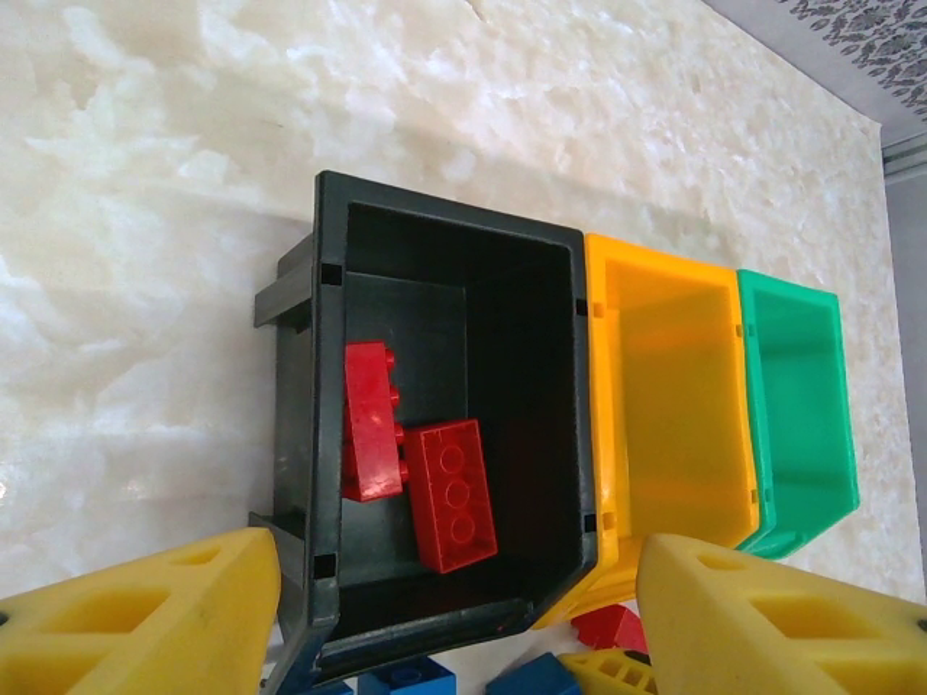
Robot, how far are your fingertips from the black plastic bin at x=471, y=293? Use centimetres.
about 21.4 cm
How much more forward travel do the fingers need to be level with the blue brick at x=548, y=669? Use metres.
about 0.115 m
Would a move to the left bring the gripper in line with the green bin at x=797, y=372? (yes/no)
no
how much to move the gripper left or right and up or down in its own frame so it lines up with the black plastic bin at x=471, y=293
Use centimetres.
right: 0.7 cm, then down: 3.1 cm
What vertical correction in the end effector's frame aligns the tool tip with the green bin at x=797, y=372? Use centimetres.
down: 11.2 cm
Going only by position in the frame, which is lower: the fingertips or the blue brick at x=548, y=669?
the blue brick at x=548, y=669
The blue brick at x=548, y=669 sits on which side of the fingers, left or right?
right
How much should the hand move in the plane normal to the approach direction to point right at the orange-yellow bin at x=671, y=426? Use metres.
right: 0.125 m, then down: 0.114 m
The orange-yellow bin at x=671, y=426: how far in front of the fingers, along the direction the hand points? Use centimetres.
about 21.3 cm
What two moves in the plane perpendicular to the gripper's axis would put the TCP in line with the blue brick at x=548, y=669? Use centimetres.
right: 4.5 cm, then down: 19.5 cm
